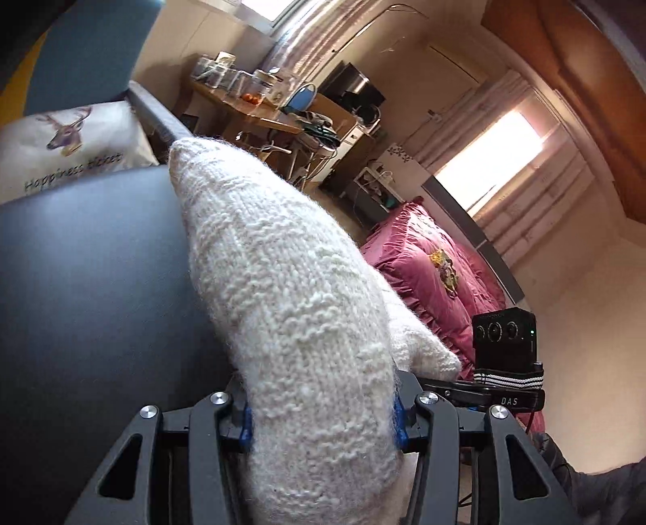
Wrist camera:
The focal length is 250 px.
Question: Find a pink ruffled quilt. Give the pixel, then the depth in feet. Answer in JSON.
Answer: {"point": [436, 275], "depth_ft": 3}

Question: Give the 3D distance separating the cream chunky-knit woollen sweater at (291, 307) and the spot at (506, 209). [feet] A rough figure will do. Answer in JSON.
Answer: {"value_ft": 10}

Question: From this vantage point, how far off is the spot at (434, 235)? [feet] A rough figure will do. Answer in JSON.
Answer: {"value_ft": 5}

